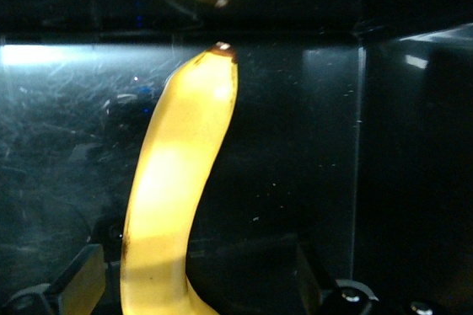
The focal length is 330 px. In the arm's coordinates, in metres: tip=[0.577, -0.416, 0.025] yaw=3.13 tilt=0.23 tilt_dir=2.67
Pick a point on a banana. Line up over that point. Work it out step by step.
Banana: pixel (173, 199)
Where the gripper would land: (194, 221)
Gap right in the picture ≈ -0.012 m
Gap up in the picture ≈ 0.031 m
Picture right, in the arm's axes = (cos(yaw), sin(yaw)) = (cos(3.13), sin(3.13)) = (-1.000, 0.012)
Picture up, in the arm's axes = (-sin(yaw), cos(yaw)) = (-0.012, -1.000)
Move = gap right × picture right + gap up × picture up = -0.012 × (-1.000, 0.012) + 0.031 × (-0.012, -1.000) = (0.012, -0.031) m
Goal = tip + move = (0.577, -0.416) + (0.012, -0.031) = (0.589, -0.447) m
Distance to move = √(0.012² + (-0.031)²) = 0.033 m
Lined up already (within 0.02 m)? 0.033 ≥ 0.02, so no
